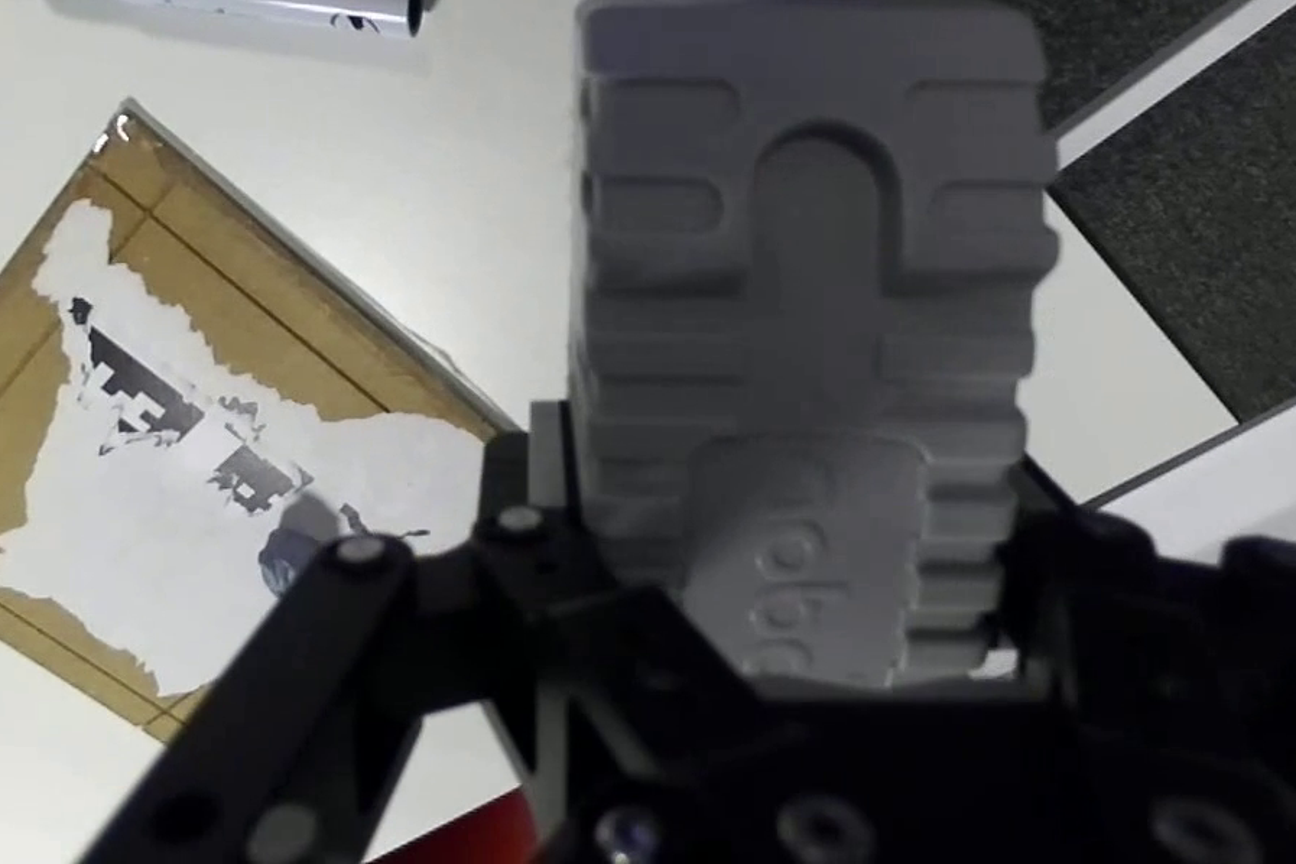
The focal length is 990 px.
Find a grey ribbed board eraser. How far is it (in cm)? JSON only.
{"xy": [817, 244], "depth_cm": 12.1}
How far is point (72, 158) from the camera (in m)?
0.340
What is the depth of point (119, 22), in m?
0.312
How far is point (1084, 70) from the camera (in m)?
0.982
